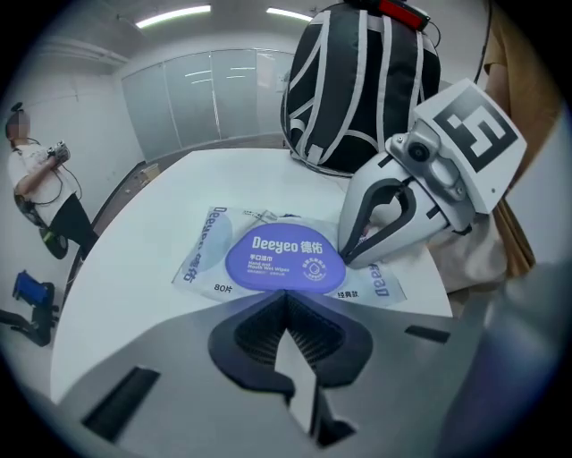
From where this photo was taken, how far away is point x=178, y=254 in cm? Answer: 13.9 cm, roughly.
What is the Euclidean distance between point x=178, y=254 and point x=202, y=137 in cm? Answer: approx 444.7 cm
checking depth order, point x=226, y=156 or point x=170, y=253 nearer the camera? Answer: Going with point x=170, y=253.
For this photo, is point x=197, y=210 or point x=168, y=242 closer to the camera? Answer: Point x=168, y=242 is nearer.
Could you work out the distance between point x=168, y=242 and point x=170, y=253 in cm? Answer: Approximately 2.0 cm.
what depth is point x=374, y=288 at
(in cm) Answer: Looks like 11.6 cm.
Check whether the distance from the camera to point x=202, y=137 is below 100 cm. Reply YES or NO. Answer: NO
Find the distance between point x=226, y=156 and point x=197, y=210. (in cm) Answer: Somewhere around 23.3 cm.
